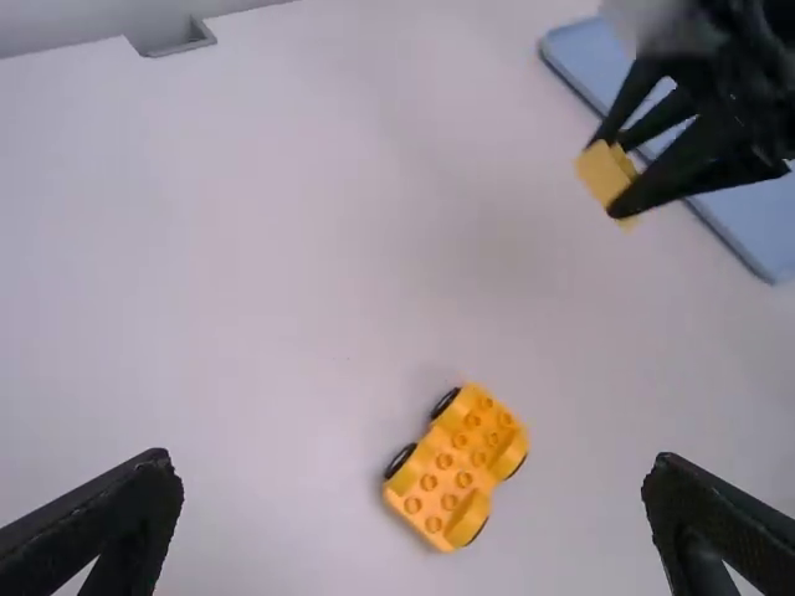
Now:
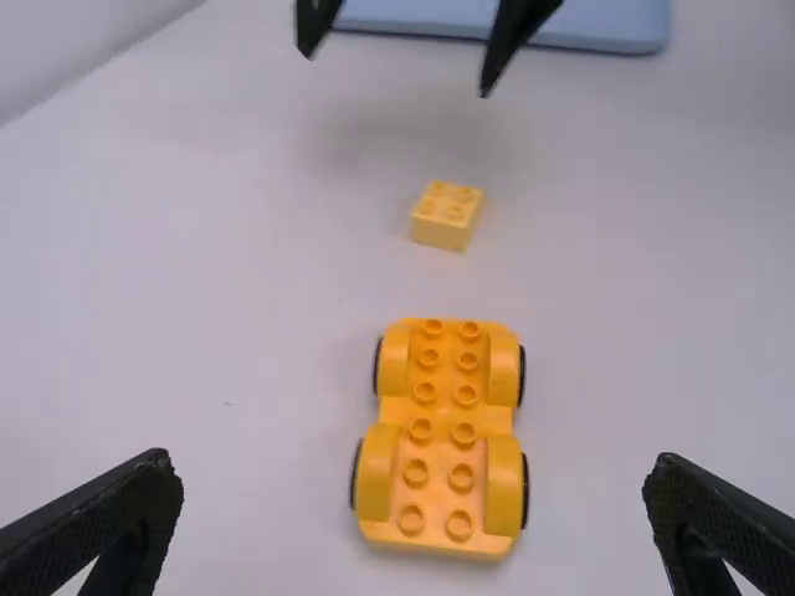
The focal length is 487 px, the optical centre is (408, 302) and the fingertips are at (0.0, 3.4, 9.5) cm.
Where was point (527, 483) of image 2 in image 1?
[481, 528]
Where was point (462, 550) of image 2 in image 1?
[426, 535]
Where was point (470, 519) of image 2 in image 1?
[441, 525]
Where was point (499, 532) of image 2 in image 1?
[450, 540]
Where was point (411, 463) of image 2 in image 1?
[430, 476]
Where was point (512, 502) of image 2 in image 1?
[468, 532]
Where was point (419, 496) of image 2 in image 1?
[423, 495]
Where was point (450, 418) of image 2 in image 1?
[464, 465]
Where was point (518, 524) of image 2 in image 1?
[463, 543]
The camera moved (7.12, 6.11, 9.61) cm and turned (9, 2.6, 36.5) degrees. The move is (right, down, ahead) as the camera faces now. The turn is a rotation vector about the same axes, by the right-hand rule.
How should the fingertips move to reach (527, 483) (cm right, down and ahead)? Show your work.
Same point in image 1: (481, 528)
Lens distortion: small
Without the rotation = (481, 528) rotated by (-9, -2.6, -36.5) degrees = (617, 530)
Parallax in x = 617 - 527 = 90 px
Pixels from centre = 617 - 408 = 209 px
Depth = (focal length × move right - pixels from centre × move ahead) / parallax = (487 × 7.12 - 209 × 9.61) / 90 = (3467.44 - 2008.49) / 90 = 1458.95 / 90 = 16.2 cm
Right of the camera = (x - centre x) × depth / focal length = (527 - 408) × 16.2 / 487 = 4.0 cm
Down from the camera = (y - centre y) × depth / focal length = (483 - 302) × 16.2 / 487 = 6.0 cm
From the fingertips = (right, down, depth) - fingertips = (4.0, 6.0, 16.2) - (0.0, 3.4, 9.5) = (4.0, 2.6, 6.7) cm
Between the fingers? no
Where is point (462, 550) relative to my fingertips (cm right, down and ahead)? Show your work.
Same point in image 1: (426, 535)
Lens distortion: small
Without the rotation = (426, 535) rotated by (-9, -2.6, -36.5) degrees = (576, 574)
Parallax in x = 576 - 462 = 114 px
Pixels from centre = 576 - 408 = 168 px
Depth = (focal length × move right - pixels from centre × move ahead) / parallax = (487 × 7.12 - 168 × 9.61) / 114 = (3467.44 - 1614.48) / 114 = 1852.96 / 114 = 16.3 cm
Right of the camera = (x - centre x) × depth / focal length = (462 - 408) × 16.3 / 487 = 1.8 cm
Down from the camera = (y - centre y) × depth / focal length = (550 - 302) × 16.3 / 487 = 8.3 cm
From the fingertips = (right, down, depth) - fingertips = (1.8, 8.3, 16.3) - (0.0, 3.4, 9.5) = (1.8, 4.9, 6.8) cm
Between the fingers? no
